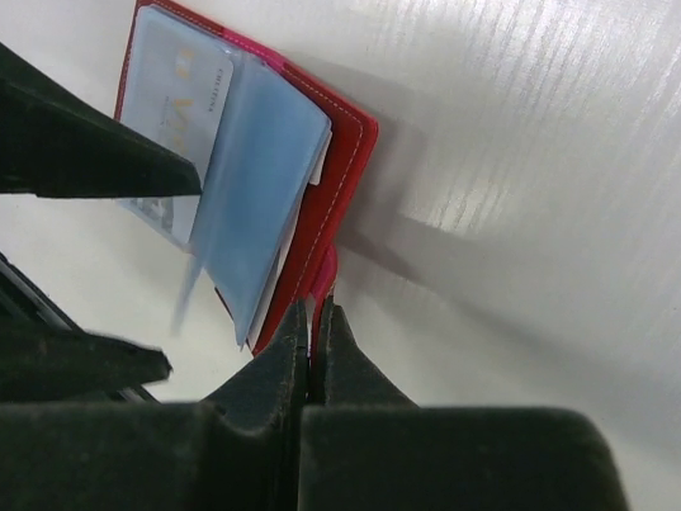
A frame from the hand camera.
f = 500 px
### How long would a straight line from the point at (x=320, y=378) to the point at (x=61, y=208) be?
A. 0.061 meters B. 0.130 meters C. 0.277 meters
C

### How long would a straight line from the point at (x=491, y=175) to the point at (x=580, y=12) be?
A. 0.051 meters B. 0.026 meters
A

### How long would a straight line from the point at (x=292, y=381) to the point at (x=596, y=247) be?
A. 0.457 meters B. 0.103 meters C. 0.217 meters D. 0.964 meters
B

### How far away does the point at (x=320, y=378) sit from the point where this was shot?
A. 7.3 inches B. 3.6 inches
B

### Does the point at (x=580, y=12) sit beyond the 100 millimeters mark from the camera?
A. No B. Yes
B

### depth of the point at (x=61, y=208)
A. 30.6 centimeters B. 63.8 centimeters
A

